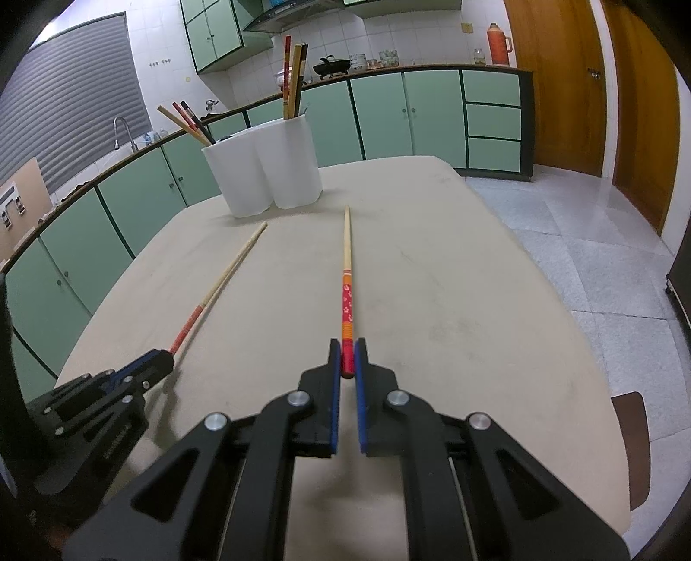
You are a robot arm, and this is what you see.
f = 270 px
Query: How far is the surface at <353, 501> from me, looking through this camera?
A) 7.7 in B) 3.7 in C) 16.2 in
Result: B)
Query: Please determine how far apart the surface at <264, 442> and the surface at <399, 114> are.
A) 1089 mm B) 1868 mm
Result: B)
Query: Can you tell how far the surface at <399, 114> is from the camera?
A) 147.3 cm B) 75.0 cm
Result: A)
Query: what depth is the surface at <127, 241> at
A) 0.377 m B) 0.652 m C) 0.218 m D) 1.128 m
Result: D)
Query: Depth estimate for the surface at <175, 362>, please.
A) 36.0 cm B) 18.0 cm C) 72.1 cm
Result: B)
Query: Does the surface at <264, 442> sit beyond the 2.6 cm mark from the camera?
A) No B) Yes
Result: B)
